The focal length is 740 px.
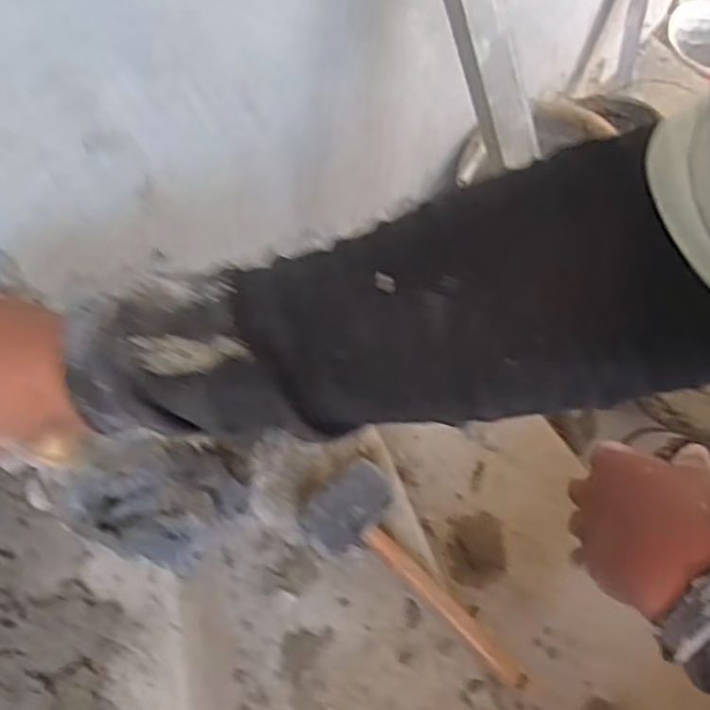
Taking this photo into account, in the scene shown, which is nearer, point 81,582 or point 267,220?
point 81,582

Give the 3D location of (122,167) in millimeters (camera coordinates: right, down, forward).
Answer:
(-173, -140, 551)

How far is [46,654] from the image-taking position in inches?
23.88

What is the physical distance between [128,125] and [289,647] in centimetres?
54.6

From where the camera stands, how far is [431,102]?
0.910m

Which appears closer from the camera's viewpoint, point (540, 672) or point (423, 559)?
point (423, 559)

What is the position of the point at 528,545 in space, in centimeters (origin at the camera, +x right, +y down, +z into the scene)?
(23.3, 25.6, 99.0)

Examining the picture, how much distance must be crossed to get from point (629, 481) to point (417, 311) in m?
0.221

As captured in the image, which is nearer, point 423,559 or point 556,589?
point 423,559

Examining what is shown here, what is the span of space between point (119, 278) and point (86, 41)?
9.38 inches

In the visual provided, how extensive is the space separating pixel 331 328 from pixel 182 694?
1.519 ft

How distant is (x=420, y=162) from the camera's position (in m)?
1.038

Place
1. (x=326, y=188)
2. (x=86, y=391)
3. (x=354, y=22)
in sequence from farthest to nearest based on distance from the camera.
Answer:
1. (x=326, y=188)
2. (x=354, y=22)
3. (x=86, y=391)

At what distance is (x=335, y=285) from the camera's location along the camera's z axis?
0.936ft

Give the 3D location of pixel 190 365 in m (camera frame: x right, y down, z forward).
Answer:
(-0.063, 0.004, 0.283)

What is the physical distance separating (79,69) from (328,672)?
0.616 meters

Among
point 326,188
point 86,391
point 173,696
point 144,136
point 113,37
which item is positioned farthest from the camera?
point 326,188

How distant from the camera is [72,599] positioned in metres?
0.619

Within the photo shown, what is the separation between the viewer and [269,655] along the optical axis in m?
0.783

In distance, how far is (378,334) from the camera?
0.281 meters

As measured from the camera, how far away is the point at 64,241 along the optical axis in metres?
0.557

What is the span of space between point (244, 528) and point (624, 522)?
49.3cm

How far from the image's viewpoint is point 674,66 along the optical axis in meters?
1.774
